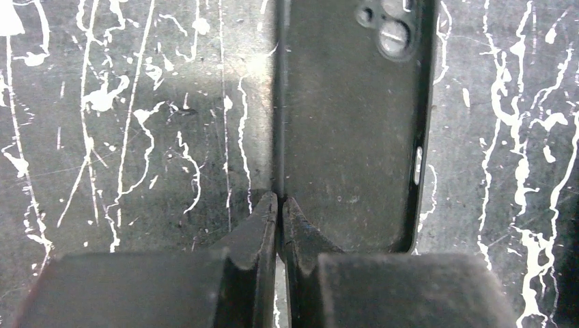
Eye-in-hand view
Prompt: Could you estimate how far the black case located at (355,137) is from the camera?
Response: Estimated at 152 mm.

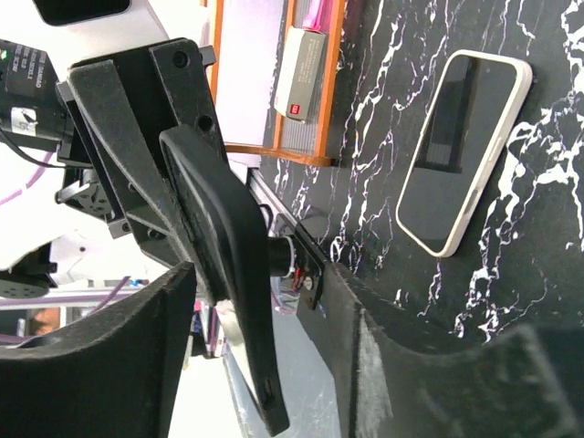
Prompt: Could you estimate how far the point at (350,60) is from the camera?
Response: Estimated at 481 mm.

